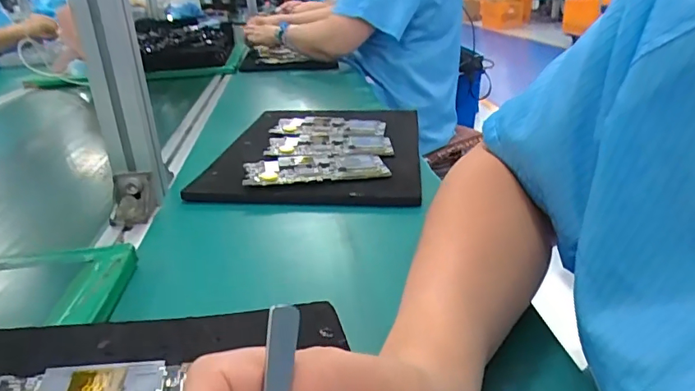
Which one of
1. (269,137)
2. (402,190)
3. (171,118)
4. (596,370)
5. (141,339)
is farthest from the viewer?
(171,118)

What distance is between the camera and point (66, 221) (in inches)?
56.55

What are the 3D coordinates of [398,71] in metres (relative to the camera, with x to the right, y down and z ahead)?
(0.126, -0.307, 1.230)

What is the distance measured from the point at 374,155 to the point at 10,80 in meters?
1.605

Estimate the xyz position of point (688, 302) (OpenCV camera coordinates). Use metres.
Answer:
(0.146, 0.046, 0.212)

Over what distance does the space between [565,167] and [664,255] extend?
8.0cm

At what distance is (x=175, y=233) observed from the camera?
475 mm

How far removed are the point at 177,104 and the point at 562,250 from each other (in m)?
1.223

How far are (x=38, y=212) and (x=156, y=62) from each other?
0.590m

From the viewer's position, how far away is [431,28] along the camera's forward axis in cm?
118.0

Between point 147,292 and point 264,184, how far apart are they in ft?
0.501

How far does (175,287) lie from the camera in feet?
1.540

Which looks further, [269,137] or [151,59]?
[151,59]

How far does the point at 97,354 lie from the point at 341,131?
0.456 m

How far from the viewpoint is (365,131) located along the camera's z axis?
66.7 centimetres

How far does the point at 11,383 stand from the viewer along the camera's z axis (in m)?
0.246

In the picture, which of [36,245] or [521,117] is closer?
[521,117]

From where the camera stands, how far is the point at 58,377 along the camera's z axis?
0.817ft

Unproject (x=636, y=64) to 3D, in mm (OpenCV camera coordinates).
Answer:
(132, -60, 226)

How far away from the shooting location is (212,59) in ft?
4.097

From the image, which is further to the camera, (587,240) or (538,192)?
(538,192)

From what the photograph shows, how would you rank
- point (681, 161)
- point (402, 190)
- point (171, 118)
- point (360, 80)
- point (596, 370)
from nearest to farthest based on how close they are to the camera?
point (681, 161), point (596, 370), point (402, 190), point (360, 80), point (171, 118)

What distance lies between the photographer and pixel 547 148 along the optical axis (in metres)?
0.296
